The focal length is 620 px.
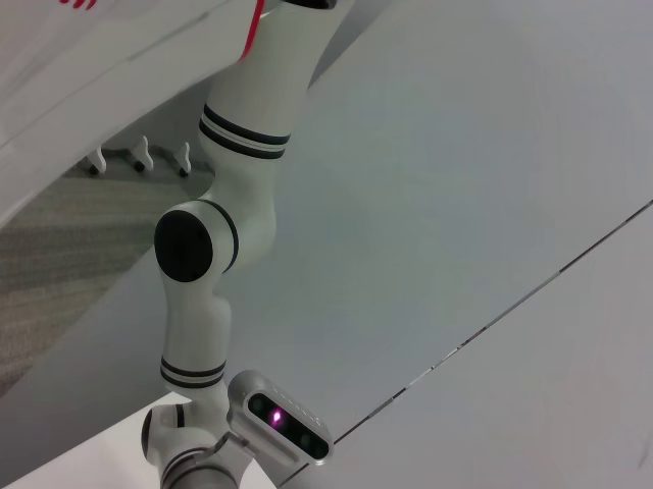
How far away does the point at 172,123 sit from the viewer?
3.795 meters

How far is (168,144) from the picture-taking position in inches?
154.90

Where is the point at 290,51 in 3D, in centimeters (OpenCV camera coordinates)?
(-3.0, -13.6, 43.2)

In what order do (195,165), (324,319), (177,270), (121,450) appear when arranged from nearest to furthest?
(177,270)
(121,450)
(324,319)
(195,165)

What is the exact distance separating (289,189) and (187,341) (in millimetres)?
408

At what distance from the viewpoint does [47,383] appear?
1.053 meters

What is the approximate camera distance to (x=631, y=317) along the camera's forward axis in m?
0.766

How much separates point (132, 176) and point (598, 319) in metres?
2.891

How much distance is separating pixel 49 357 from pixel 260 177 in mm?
731

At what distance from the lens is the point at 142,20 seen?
0.925 ft

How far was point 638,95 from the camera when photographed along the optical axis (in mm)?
742

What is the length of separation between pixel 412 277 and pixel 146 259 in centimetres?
41.8

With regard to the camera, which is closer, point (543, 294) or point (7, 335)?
point (543, 294)

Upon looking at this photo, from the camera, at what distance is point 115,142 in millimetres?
3279

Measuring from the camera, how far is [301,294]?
0.912 meters

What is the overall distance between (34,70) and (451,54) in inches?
25.44

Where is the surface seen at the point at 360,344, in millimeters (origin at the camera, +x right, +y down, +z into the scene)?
(39, 142, 888)

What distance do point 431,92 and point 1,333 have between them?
1.626 meters

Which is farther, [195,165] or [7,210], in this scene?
[195,165]

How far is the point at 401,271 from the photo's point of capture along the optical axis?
2.816ft

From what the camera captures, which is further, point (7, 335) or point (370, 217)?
point (7, 335)

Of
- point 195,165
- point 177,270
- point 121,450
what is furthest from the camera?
point 195,165

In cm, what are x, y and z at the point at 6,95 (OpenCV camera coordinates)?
(-13.4, -6.2, 25.6)
